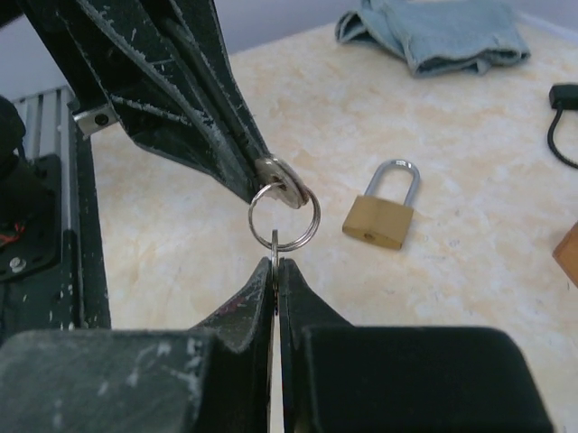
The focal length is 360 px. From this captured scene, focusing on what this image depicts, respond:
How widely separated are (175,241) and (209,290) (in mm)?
74

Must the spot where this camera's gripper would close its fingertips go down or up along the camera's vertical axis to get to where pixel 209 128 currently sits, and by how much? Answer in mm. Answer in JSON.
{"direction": "up", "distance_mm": 51}

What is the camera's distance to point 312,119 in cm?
46.9

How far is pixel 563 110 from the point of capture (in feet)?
1.367

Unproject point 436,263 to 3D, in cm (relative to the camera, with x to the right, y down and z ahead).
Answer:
(13.1, 3.9, 31.1)

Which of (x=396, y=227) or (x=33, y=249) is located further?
(x=33, y=249)

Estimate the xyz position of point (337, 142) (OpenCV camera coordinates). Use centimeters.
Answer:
(5.9, -9.4, 43.3)

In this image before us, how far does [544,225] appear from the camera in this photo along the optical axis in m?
0.323

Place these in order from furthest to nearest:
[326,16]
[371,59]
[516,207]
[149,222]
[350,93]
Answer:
[326,16], [371,59], [350,93], [149,222], [516,207]

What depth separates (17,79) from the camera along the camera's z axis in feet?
1.900

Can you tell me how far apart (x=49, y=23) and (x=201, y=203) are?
271 mm

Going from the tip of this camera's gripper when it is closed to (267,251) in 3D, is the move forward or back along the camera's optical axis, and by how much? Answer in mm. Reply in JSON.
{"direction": "forward", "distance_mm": 192}

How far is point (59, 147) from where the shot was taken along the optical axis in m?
0.499

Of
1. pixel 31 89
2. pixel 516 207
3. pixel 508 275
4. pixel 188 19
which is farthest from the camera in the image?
pixel 31 89

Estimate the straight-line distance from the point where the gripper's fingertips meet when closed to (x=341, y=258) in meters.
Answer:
0.185

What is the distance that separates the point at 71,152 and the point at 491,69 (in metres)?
0.605

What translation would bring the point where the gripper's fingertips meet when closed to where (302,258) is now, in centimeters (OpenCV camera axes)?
(1.7, 1.6, 18.2)

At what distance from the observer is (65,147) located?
49.2cm

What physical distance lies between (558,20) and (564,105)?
0.762ft

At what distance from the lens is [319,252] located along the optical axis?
33.3 centimetres

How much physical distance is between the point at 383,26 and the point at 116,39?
0.531 m

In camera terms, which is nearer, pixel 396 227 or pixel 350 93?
pixel 396 227

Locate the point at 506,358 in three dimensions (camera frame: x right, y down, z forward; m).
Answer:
(0.021, 0.013, 0.033)

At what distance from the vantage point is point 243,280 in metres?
0.323

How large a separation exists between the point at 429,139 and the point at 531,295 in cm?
20.9

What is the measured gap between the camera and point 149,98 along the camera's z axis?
0.474 ft
